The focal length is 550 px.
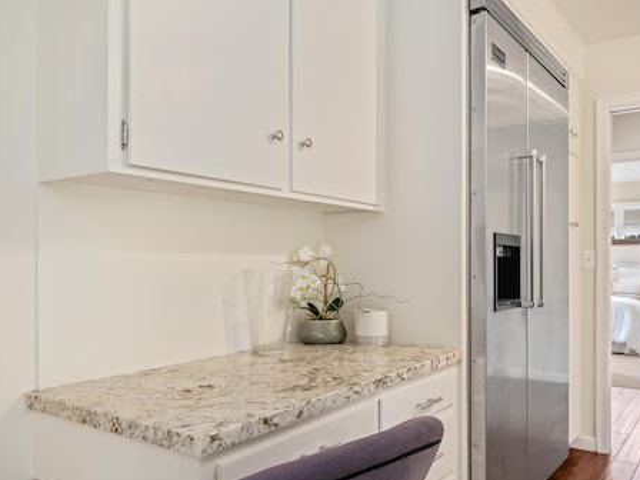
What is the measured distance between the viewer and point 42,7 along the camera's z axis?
143 cm

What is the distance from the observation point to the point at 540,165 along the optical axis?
2.52 meters

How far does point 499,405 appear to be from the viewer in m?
2.16

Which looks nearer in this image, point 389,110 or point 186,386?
point 186,386

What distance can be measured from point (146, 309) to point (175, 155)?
0.53 metres

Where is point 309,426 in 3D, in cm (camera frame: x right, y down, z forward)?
(-3, 44, 129)

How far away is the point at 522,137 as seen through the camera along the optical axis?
7.92 feet

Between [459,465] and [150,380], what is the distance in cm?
120

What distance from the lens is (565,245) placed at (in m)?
3.01

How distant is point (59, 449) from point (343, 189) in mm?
1215

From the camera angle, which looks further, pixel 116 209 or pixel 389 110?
pixel 389 110

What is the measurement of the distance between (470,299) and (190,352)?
3.41 feet

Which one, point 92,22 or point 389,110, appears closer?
point 92,22

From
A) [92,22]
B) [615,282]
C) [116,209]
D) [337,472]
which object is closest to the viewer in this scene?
[337,472]

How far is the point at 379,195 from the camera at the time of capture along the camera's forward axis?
222cm

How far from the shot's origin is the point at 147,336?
5.44ft

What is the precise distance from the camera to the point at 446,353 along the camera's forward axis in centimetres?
196

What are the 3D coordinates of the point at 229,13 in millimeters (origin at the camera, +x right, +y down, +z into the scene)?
(-254, -633, 1563)

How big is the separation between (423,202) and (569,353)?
1555 mm

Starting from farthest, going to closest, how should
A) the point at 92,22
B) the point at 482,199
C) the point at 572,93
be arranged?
the point at 572,93, the point at 482,199, the point at 92,22

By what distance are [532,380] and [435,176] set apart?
1.08 m

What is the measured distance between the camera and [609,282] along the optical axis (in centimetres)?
335

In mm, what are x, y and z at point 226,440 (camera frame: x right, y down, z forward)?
(-179, 384, 1040)
